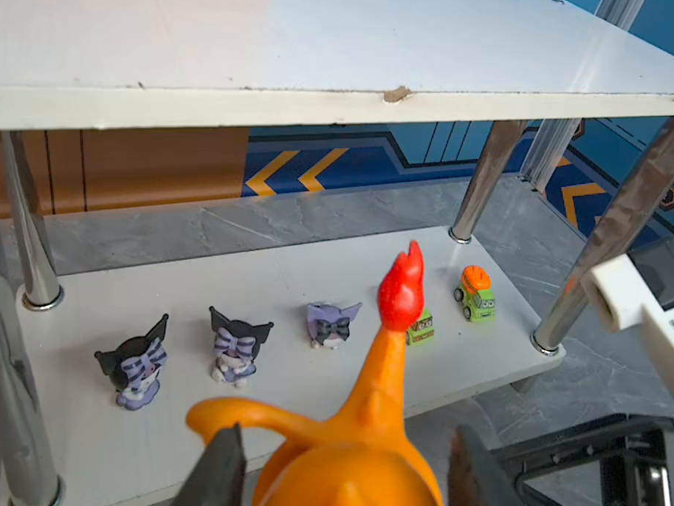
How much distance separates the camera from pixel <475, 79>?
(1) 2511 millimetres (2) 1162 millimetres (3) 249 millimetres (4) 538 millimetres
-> 3
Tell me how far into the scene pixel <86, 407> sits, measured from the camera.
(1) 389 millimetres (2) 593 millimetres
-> 1
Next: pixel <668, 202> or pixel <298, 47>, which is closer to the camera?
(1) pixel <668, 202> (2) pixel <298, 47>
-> 2
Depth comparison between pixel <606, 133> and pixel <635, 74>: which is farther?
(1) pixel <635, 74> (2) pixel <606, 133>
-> 2
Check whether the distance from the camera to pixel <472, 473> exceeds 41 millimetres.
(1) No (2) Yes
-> 2
